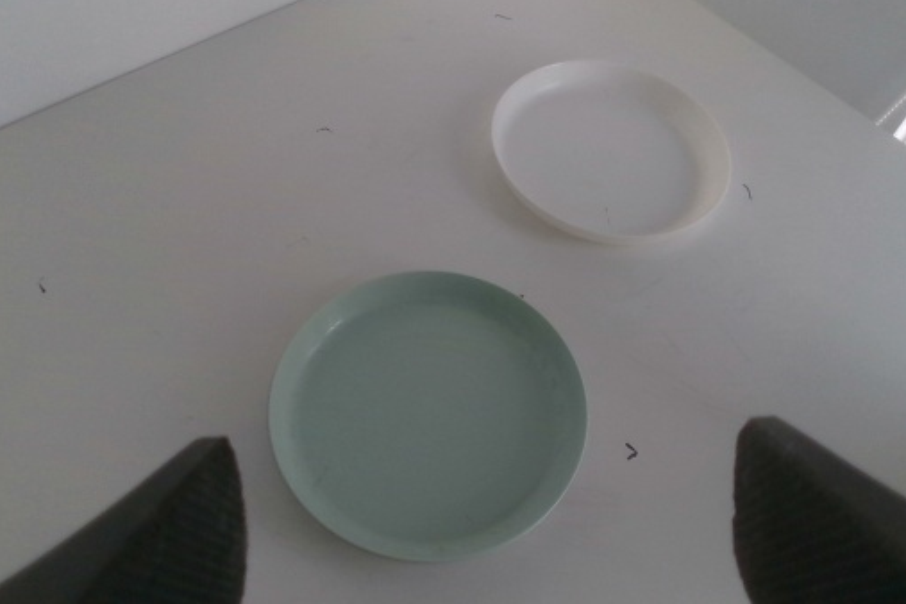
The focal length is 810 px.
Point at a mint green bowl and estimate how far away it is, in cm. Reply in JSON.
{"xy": [429, 406], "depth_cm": 51.9}
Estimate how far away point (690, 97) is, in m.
0.709
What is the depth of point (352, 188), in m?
0.636
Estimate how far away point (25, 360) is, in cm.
51.3
